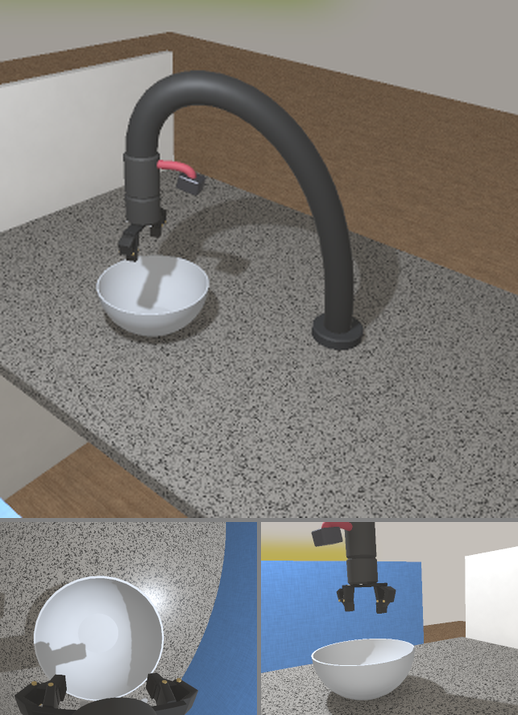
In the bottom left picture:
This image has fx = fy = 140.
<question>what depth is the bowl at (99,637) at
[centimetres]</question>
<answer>Approx. 26.2 centimetres</answer>
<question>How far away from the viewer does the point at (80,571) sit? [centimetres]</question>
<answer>Approx. 24.2 centimetres</answer>
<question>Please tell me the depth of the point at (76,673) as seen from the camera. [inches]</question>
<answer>Approx. 9.0 inches</answer>
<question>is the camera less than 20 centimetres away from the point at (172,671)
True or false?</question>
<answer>False</answer>
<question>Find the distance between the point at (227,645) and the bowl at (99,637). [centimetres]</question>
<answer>Approx. 52.9 centimetres</answer>
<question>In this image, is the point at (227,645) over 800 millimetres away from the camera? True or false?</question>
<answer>False</answer>
